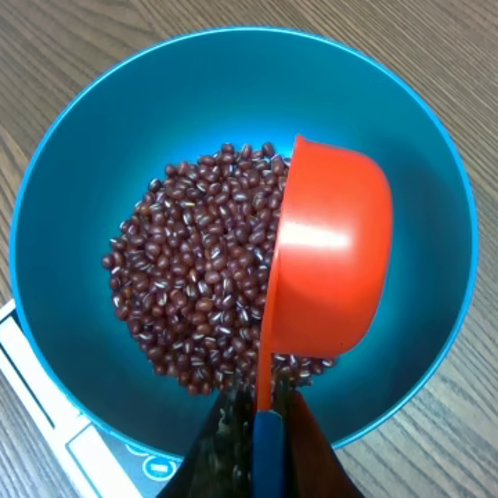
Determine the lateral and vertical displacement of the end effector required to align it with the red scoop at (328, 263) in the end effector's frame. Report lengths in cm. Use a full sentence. To line the gripper up with the red scoop at (328, 263) in its own frame, it should move 1.3 centimetres to the right and 2.2 centimetres up.
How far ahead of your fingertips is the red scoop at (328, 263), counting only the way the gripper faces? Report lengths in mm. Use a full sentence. The forward distance from the fingertips along the gripper's pointing direction to the red scoop at (328, 263) is 26 millimetres.
